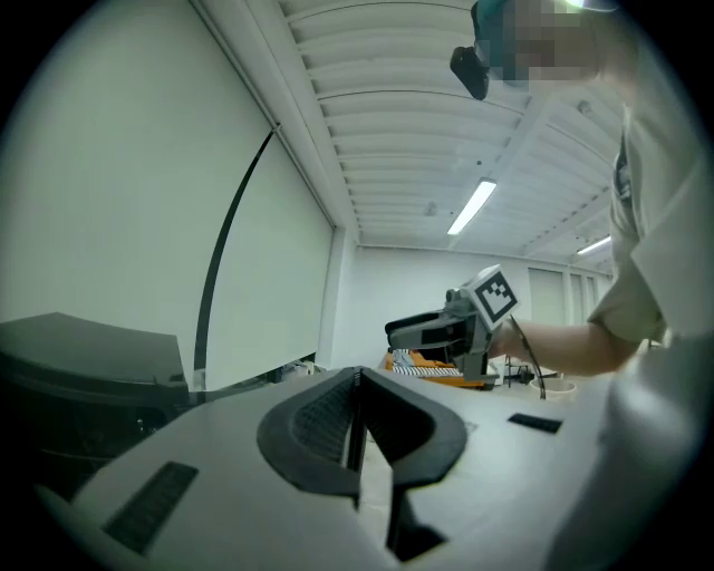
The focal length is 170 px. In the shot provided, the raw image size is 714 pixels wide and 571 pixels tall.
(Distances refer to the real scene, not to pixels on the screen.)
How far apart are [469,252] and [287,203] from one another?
3.841m

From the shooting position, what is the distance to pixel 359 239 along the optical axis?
3.665 metres

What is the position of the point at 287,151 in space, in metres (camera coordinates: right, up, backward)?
(-0.637, 1.250, -1.249)

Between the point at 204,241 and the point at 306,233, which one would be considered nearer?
the point at 204,241

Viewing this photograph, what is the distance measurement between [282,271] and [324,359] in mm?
1533

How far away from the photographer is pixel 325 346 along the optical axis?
240.3 centimetres

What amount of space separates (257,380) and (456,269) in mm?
4035

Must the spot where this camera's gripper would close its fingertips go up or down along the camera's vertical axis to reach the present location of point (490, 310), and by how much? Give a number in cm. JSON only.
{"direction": "up", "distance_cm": 2.2}

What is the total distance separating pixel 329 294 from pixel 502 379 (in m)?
3.587

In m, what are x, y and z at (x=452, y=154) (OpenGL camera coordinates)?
(1.057, 1.449, -1.423)

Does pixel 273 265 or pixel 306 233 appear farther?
pixel 306 233

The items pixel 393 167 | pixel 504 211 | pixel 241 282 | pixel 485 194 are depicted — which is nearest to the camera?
pixel 241 282

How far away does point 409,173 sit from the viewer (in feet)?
6.019

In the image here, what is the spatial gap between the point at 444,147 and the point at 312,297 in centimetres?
235.4

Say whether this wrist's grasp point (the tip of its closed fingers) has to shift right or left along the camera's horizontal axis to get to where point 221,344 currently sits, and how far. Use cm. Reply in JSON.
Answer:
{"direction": "left", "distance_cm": 82.5}

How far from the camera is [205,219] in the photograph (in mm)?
707

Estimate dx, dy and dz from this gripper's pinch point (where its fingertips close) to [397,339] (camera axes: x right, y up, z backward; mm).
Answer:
(48, -20, -109)

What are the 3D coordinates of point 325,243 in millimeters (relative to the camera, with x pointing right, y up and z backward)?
(-465, 636, -2463)

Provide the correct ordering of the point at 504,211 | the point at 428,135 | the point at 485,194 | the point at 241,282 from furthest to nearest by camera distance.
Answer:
the point at 504,211 > the point at 485,194 > the point at 428,135 > the point at 241,282

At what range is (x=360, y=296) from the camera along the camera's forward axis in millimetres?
3515

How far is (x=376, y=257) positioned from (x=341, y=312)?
156.0cm

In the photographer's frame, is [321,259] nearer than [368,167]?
No

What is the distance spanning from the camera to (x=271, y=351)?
52.52 inches

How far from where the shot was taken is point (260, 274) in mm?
1188

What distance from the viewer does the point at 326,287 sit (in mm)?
2571

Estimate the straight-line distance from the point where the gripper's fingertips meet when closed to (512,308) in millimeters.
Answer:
211

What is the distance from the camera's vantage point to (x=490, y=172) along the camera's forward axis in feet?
4.882
